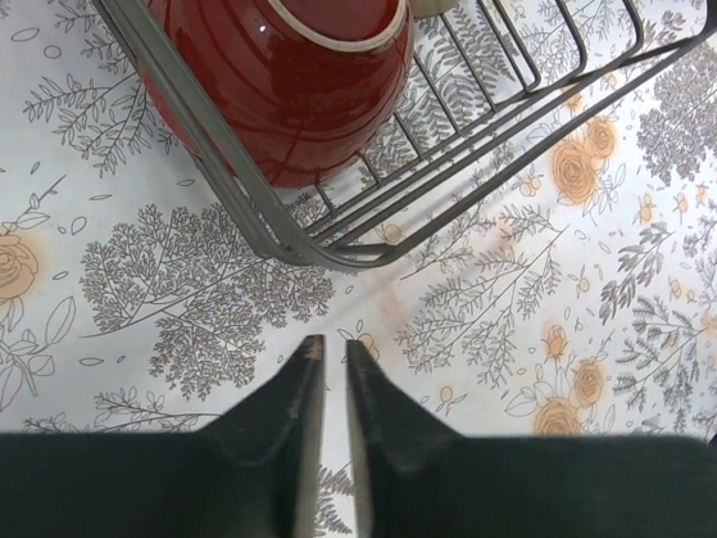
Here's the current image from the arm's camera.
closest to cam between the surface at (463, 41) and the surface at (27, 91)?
The surface at (27, 91)
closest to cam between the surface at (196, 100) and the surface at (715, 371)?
The surface at (196, 100)
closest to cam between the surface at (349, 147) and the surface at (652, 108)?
The surface at (349, 147)
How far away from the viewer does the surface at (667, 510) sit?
1.2 inches
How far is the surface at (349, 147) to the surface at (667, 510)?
7.5 inches
